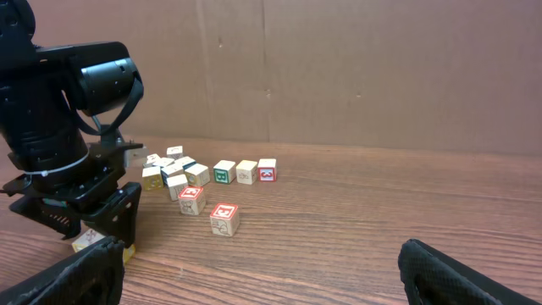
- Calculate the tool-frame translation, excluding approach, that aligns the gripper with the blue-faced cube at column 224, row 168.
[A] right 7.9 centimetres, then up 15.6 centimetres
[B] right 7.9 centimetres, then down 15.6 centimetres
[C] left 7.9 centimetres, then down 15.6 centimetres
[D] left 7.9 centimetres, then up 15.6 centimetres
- [C]
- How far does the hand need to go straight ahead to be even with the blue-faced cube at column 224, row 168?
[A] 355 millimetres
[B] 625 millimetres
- [A]
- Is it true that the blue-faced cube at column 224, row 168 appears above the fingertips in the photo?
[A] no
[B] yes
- [B]
